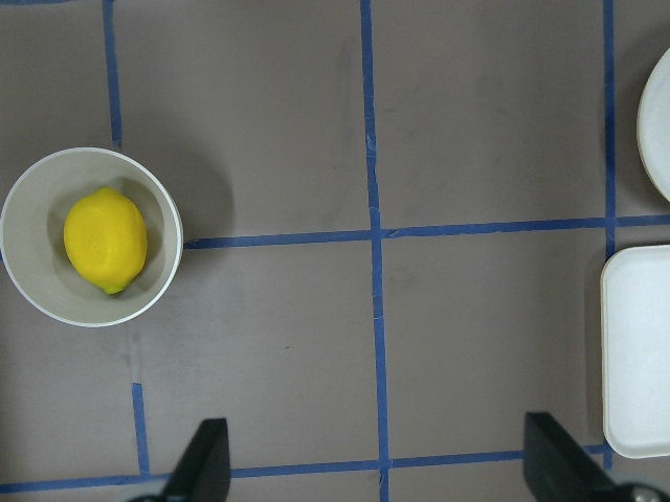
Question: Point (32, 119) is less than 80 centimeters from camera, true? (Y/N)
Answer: Y

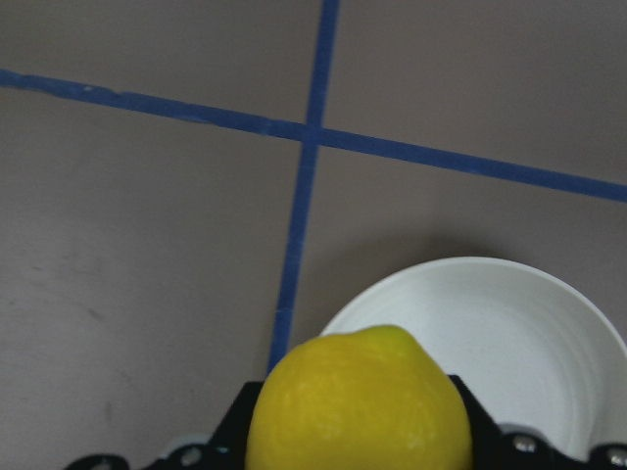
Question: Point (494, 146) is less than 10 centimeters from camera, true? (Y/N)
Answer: N

